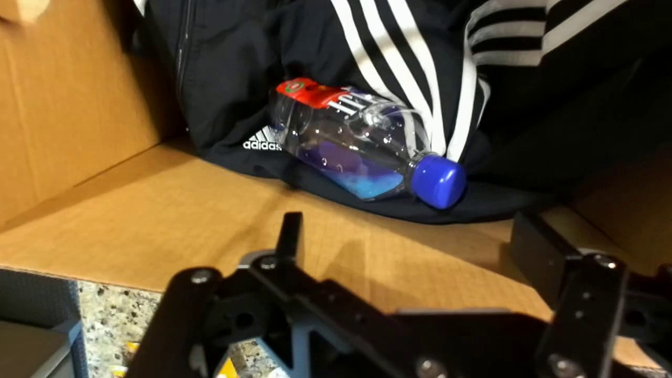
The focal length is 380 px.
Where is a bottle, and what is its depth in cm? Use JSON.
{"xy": [362, 138], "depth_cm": 25.1}
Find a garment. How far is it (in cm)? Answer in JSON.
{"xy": [236, 63], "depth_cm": 28.1}
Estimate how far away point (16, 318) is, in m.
1.669
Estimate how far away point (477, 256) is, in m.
0.249
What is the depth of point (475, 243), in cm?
26.5
